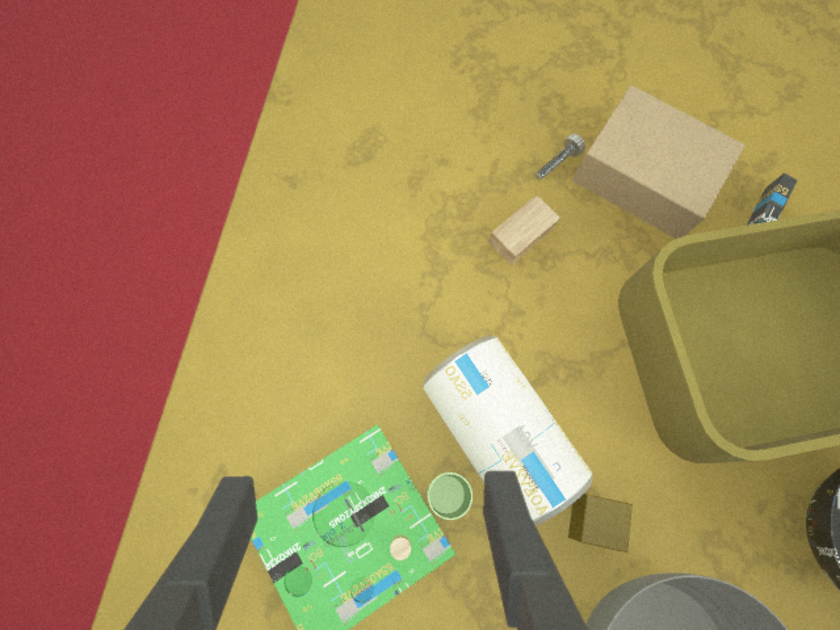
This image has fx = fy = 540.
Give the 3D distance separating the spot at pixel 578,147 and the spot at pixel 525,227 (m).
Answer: 0.095
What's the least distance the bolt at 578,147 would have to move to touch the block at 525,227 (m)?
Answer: 0.021
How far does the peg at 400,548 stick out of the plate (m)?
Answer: 0.023
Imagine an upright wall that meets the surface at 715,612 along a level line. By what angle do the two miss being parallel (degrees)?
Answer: 18
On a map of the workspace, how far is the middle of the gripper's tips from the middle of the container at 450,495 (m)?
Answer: 0.041
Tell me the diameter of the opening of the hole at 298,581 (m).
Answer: 0.020
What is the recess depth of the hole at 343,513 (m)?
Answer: 0.008
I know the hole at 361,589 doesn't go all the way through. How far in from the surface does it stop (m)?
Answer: 0.005
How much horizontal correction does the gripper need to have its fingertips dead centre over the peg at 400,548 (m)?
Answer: 0.040
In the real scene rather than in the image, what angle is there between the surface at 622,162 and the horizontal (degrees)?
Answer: 0
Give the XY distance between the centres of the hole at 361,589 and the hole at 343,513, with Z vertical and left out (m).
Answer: 0.052
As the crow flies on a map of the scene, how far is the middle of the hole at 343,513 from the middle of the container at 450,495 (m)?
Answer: 0.075
